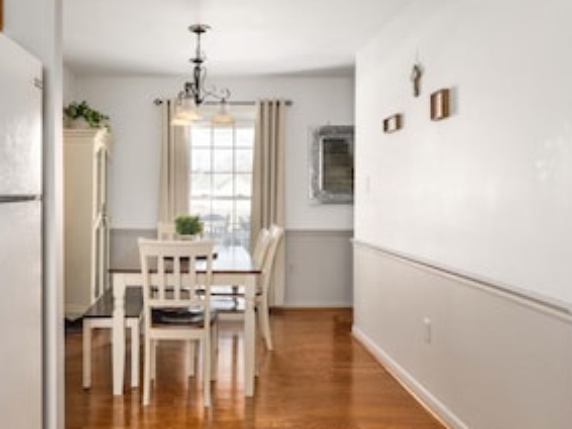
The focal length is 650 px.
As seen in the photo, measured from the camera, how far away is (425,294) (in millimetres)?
3940

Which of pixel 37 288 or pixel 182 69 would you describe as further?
pixel 182 69

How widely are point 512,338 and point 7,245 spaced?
6.81ft

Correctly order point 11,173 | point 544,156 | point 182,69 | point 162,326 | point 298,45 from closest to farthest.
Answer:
point 11,173 < point 544,156 < point 162,326 < point 298,45 < point 182,69

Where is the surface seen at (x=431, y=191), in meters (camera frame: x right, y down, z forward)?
(0.79, -0.14, 3.83)

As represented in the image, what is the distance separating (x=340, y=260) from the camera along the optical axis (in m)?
6.93

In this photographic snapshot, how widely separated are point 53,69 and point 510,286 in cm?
205

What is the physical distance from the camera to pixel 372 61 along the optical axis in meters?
5.16

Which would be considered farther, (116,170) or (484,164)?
(116,170)

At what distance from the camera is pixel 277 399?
3.87m

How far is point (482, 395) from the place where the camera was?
3.22m

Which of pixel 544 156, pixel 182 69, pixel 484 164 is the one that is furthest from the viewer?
pixel 182 69

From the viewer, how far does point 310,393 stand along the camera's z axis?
13.2 feet

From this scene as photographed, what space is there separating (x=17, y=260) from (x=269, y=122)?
4.95m

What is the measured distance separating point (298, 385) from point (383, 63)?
93.4 inches

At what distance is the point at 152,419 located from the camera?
11.2ft

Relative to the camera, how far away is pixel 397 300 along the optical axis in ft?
14.7

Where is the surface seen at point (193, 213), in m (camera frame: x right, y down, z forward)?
(-0.99, -0.01, 6.75)

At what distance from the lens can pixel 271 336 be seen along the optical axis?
5.45 m

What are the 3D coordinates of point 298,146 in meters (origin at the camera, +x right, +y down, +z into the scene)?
(0.10, -0.71, 6.86)

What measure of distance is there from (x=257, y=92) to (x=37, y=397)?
4962 mm

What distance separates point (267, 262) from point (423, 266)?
125 cm

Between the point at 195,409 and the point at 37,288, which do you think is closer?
the point at 37,288
